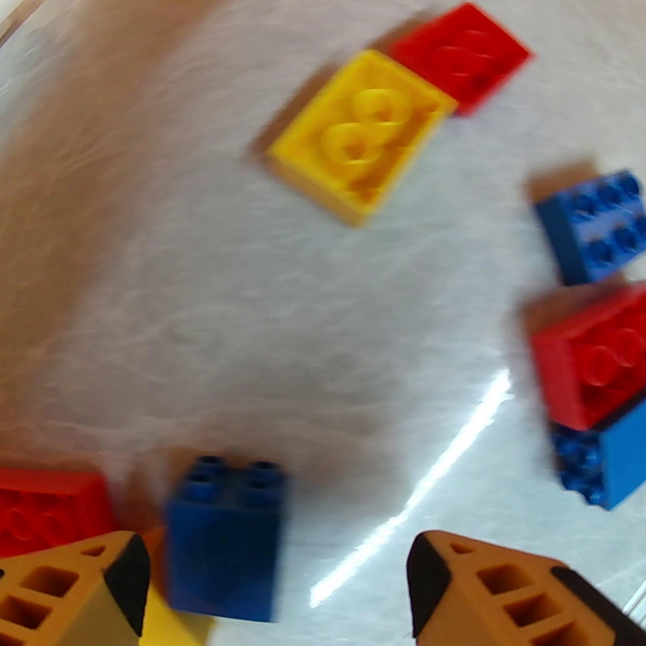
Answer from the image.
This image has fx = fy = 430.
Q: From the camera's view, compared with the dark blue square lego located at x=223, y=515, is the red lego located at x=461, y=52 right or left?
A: Right.
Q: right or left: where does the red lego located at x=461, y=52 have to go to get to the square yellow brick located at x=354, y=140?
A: Left.
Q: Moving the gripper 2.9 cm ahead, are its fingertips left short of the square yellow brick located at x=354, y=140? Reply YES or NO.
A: YES.
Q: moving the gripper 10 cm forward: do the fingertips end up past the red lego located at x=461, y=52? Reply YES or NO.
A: YES.
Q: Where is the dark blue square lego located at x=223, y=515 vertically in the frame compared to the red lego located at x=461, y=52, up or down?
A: Down.
